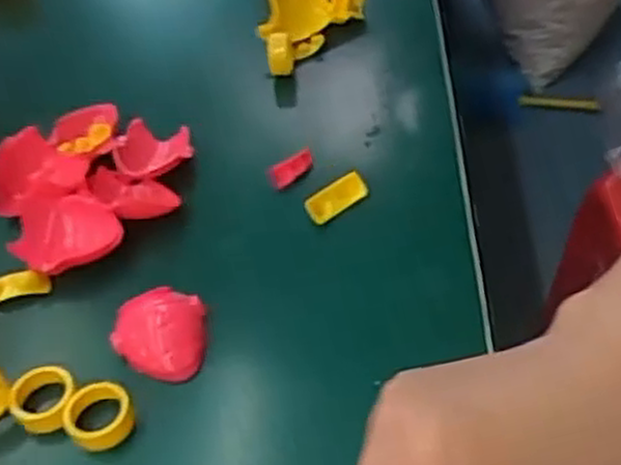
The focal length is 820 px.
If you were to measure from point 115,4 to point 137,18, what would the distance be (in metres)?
0.018

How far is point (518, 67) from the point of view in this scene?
1.676 metres

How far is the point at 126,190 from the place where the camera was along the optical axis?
0.437 metres

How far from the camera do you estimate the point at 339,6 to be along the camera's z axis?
53.6cm

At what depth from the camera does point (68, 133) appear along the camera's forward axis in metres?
0.460

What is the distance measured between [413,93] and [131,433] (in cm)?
28.3

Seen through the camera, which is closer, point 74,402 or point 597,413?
point 597,413

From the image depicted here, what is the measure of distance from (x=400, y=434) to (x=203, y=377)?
147 mm

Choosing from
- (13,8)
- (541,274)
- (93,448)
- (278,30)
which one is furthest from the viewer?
(541,274)

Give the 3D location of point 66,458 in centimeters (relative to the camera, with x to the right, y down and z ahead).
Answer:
(-9.7, 9.1, 34.2)

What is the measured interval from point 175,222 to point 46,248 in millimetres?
62

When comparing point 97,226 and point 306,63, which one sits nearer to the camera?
point 97,226

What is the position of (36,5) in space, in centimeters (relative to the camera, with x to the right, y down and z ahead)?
(-19.3, -16.1, 60.5)

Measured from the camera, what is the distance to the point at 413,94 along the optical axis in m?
0.521

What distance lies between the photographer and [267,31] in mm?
496

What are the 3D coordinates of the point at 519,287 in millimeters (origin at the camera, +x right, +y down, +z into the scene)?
(437, 115, 1668)

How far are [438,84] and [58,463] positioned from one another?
1.048 feet

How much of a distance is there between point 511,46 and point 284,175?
1.395 metres

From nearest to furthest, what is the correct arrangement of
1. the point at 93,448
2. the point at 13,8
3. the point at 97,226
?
the point at 93,448 < the point at 97,226 < the point at 13,8

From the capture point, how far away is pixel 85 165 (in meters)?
0.423

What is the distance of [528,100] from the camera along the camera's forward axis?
157.6cm

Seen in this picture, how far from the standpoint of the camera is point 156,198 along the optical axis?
0.426 metres

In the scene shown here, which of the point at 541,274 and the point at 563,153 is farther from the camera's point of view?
the point at 541,274
